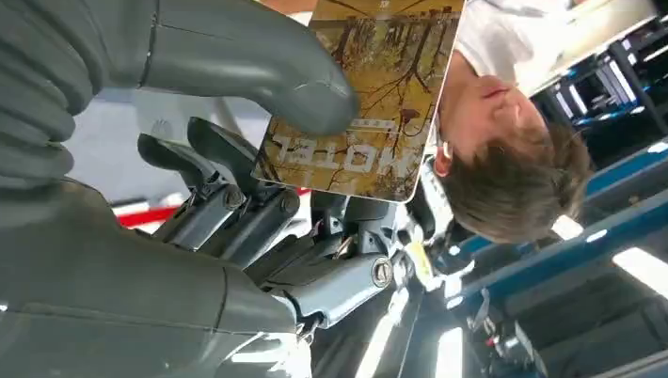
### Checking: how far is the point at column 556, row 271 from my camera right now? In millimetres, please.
3633 millimetres.

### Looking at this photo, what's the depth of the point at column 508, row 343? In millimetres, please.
2087 millimetres.

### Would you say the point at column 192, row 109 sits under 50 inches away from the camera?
No.

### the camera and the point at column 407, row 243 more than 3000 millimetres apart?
No.

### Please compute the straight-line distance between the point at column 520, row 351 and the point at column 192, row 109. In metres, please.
1.925 metres.

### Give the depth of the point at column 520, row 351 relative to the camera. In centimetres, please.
203.5 centimetres.

